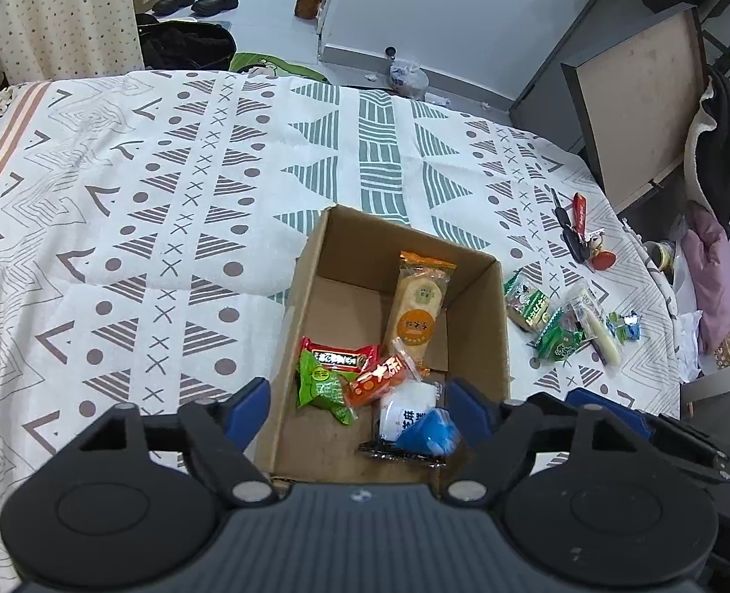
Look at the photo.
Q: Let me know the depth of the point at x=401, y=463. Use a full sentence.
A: The distance from the camera to the point at x=401, y=463 is 291 millimeters.
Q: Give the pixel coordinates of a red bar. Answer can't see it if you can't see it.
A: x=340, y=357
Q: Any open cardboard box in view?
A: yes
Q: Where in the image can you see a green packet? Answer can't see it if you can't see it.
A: x=321, y=387
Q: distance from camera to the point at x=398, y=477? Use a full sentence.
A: The distance from the camera to the point at x=398, y=477 comes out to 286 millimeters.
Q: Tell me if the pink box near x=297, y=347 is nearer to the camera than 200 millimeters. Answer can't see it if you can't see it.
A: can't see it
